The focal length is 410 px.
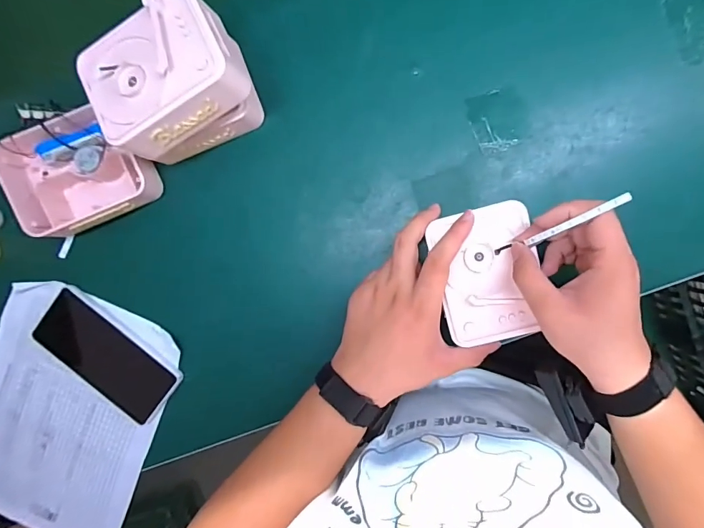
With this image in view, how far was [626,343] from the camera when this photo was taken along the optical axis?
0.966 ft

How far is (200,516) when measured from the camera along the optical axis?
15.35 inches

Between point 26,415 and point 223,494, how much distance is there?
284 millimetres

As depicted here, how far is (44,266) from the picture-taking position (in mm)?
499

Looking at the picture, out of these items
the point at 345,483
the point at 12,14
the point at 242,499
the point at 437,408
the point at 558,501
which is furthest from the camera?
the point at 12,14

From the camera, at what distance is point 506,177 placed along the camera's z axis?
402mm

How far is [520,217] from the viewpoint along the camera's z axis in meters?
0.366

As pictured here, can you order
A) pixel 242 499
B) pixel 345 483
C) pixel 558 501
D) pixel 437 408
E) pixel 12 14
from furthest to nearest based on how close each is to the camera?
pixel 12 14 → pixel 437 408 → pixel 242 499 → pixel 345 483 → pixel 558 501

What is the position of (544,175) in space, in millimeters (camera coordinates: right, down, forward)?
(195, -89, 397)

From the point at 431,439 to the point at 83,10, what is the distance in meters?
0.823

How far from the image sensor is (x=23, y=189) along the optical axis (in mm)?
463

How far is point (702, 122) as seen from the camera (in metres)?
0.369

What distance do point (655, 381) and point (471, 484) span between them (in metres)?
0.165

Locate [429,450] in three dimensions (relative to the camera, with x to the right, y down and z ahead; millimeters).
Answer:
(73, 170, 371)

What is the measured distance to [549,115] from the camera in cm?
38.7

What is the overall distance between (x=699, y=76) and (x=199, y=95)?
457mm

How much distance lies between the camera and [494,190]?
1.332ft

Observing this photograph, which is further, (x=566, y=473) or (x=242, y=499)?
(x=242, y=499)

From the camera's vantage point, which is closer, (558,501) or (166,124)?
(558,501)

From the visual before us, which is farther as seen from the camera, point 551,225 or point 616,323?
point 551,225

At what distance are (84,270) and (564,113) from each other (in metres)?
0.546

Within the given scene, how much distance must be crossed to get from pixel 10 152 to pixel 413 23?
16.56 inches

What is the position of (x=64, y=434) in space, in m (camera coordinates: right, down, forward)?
(-0.322, 0.194, 0.512)
